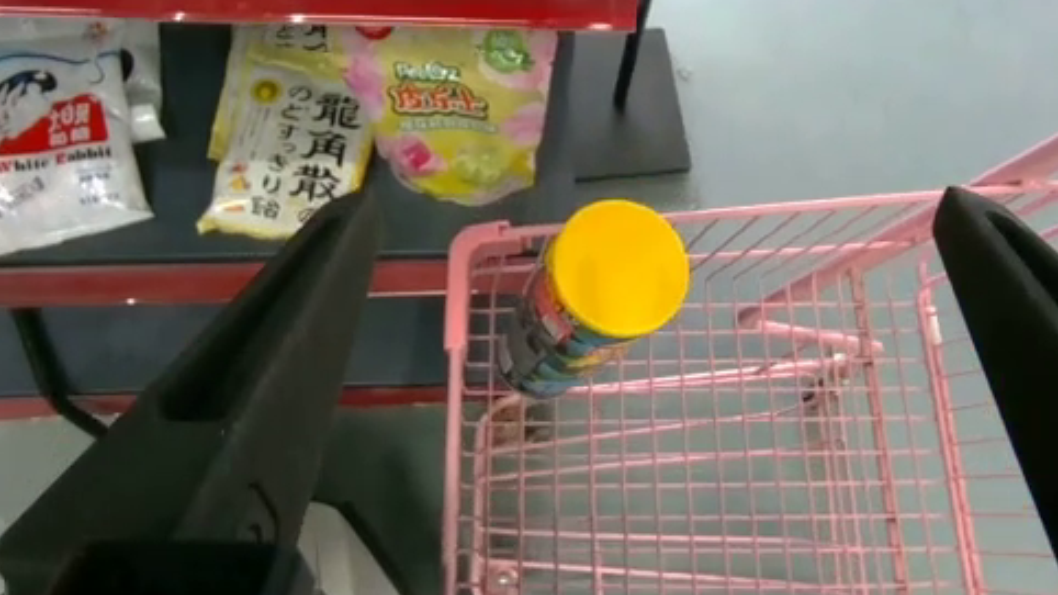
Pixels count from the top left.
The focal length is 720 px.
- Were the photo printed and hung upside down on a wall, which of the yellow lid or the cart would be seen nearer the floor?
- the yellow lid
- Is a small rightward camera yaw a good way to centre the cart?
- yes
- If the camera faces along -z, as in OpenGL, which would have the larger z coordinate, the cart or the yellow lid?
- the yellow lid
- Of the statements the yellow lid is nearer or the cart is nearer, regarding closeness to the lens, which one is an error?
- the cart is nearer
